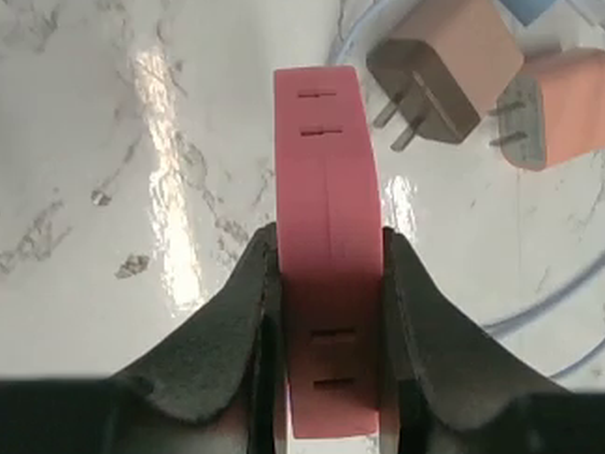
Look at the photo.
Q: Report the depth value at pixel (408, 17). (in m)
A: 0.259 m or so.
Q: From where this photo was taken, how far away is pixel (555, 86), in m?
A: I'd estimate 0.274 m.
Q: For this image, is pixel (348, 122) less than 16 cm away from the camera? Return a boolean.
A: true
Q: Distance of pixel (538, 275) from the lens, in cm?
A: It's 33.4 cm away.
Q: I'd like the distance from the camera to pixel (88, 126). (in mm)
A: It's about 223 mm away.
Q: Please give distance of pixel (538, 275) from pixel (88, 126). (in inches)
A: Around 8.4 in, point to point.
